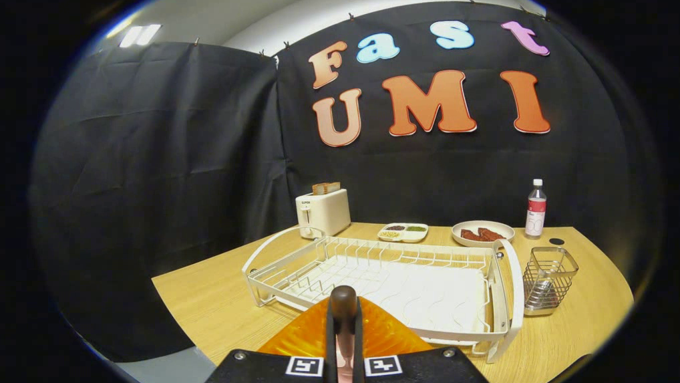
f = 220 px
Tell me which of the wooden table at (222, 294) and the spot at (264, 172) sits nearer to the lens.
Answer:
The wooden table at (222, 294), it seems.
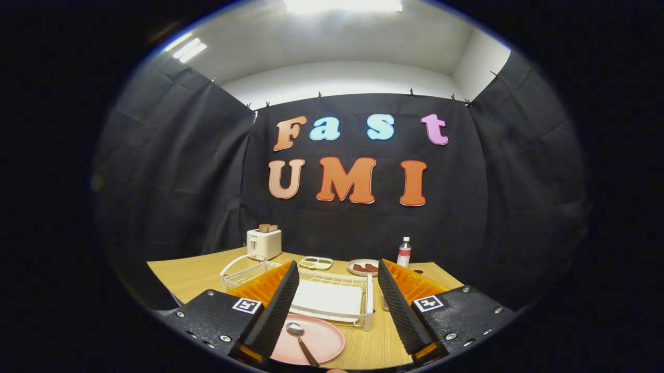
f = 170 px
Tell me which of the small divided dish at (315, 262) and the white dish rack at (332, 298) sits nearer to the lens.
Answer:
The white dish rack, it seems.
